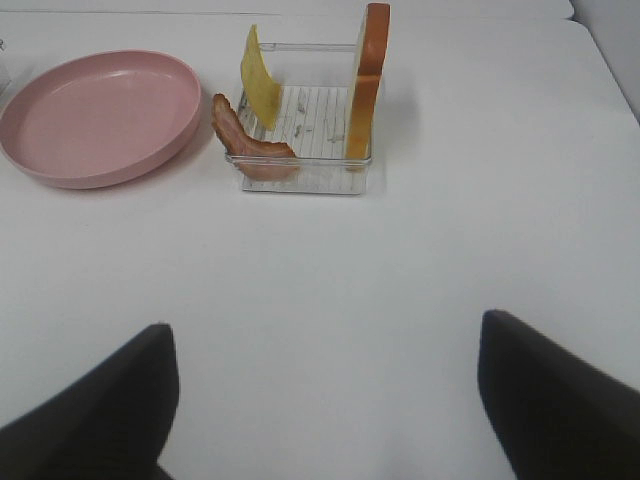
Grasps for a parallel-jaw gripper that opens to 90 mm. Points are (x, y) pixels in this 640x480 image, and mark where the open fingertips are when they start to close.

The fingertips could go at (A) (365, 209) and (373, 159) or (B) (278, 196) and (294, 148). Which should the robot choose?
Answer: B

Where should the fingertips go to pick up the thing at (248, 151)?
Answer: [[275, 197], [293, 147]]

